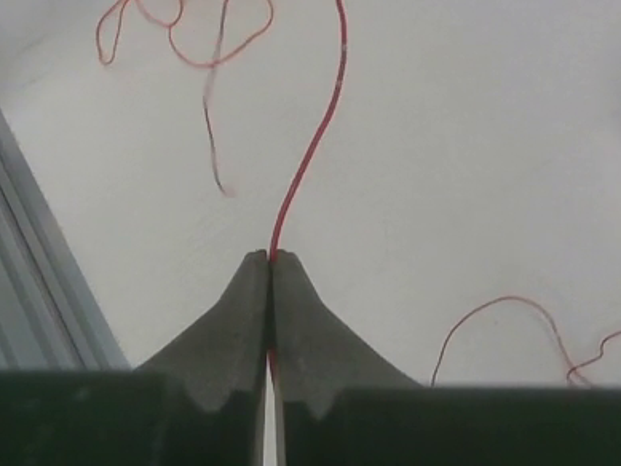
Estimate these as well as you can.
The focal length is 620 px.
How much is the distance from the spot at (265,40) to the spot at (610,264)? In centimetres, please. Roughly is fine.
Close to 36cm.
What's the as-the-crow-flies distance from the spot at (526,59) to the spot at (235,126)? In centimetres, please. Roughly is fine.
Around 27cm.
Say whether the spot at (546,294) sits closer to the lens than the spot at (265,40) does. Yes or no?
Yes.
depth from camera for the spot at (235,126)
In centimetres, please. Roughly is fine.
Close to 56cm.
How far from the camera would you say the spot at (262,67) is? In centimetres, please. Roughly is fine.
I'd estimate 58cm.
